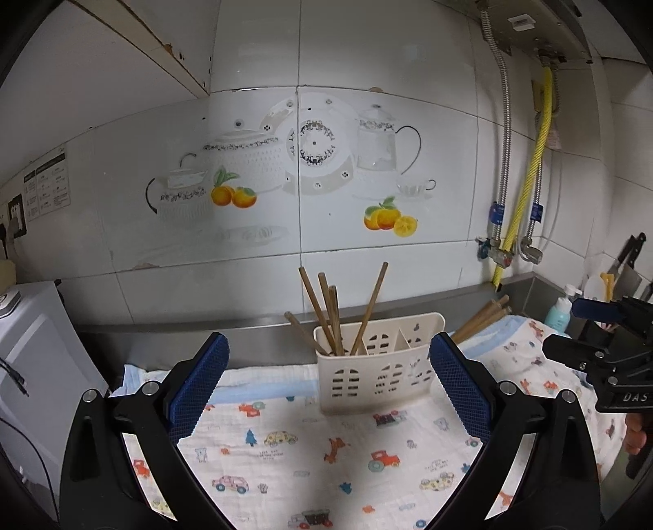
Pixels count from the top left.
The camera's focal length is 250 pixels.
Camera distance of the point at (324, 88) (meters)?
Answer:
About 0.29 meters.
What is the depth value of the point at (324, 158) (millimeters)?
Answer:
About 336 millimeters.
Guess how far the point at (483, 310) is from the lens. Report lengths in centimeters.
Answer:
About 28 centimeters.
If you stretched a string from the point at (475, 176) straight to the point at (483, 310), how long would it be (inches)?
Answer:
About 11 inches.
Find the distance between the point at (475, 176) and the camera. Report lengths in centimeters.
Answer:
About 40 centimeters.
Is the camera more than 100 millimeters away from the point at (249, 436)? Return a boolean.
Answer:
True
